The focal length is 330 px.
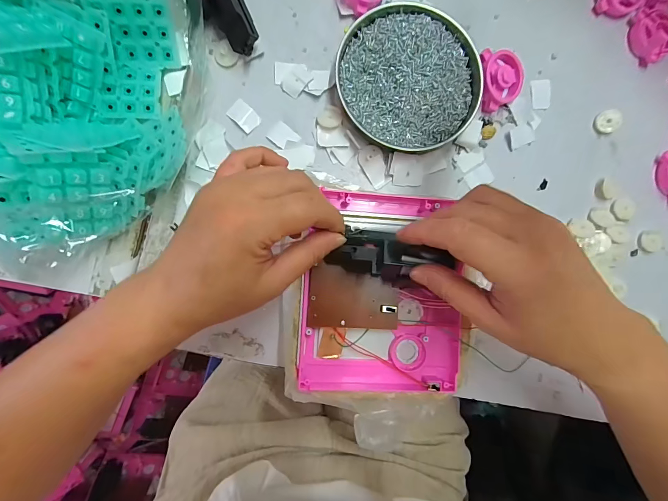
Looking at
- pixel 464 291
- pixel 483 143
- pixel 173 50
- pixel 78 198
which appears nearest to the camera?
pixel 464 291

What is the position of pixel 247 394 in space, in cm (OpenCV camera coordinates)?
(-10.1, 16.8, 38.5)

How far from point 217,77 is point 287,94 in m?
0.066

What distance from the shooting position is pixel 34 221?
0.236 meters

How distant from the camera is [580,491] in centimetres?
73.2

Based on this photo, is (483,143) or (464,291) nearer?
(464,291)

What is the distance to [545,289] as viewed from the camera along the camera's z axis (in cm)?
16.0

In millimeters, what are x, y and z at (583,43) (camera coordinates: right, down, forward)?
(265, -220, 338)

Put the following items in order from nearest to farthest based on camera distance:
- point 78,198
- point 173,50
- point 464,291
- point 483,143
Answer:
point 464,291 < point 78,198 < point 173,50 < point 483,143

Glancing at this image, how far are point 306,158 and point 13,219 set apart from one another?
0.222m

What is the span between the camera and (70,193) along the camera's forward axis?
236mm

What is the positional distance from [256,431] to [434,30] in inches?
17.83

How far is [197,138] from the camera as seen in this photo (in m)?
0.298

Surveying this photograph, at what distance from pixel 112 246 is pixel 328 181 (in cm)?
19.6

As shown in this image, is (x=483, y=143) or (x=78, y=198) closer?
(x=78, y=198)

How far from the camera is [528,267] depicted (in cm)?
16.2

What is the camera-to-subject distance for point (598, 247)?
12.70 inches

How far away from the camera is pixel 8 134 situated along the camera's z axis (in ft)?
0.748

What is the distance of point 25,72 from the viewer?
0.233m

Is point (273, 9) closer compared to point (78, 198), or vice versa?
point (78, 198)

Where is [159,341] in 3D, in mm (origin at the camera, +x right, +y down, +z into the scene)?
(-101, 53, 192)

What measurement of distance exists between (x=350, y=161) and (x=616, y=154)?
288 mm

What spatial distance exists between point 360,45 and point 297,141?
10.5cm
